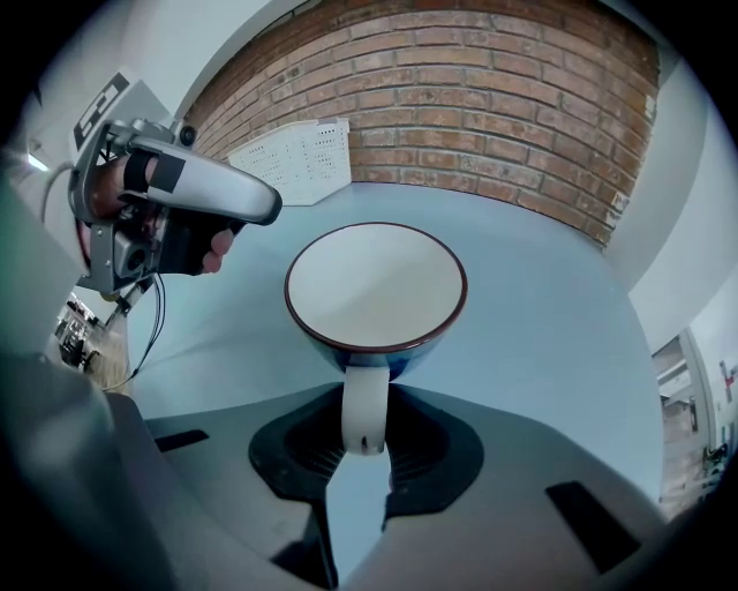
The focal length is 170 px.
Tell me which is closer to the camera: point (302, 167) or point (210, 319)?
point (210, 319)

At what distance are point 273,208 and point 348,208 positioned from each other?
1.193 feet

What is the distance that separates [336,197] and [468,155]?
39.3cm

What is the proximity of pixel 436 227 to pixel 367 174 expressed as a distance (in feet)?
1.241

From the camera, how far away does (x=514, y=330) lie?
0.561 ft

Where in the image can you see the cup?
(375,283)

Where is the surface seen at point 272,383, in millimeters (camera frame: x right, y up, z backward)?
(-100, -88, -156)

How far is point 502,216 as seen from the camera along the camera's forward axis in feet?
1.125

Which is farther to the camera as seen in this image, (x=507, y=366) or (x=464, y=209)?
(x=464, y=209)

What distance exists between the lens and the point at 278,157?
34.1 centimetres

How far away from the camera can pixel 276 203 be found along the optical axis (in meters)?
0.086

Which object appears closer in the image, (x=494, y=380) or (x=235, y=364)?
(x=494, y=380)

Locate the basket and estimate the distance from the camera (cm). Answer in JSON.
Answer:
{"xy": [300, 157], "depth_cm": 34.4}

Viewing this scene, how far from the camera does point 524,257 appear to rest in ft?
0.816

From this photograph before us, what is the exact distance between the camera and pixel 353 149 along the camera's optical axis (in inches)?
18.55

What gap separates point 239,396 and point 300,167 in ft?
1.601

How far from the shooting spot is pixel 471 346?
167 millimetres

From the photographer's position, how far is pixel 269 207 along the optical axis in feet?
0.274

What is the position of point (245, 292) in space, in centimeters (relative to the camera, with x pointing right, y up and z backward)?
(-20.2, 1.0, -24.8)

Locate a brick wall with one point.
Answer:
[484, 103]
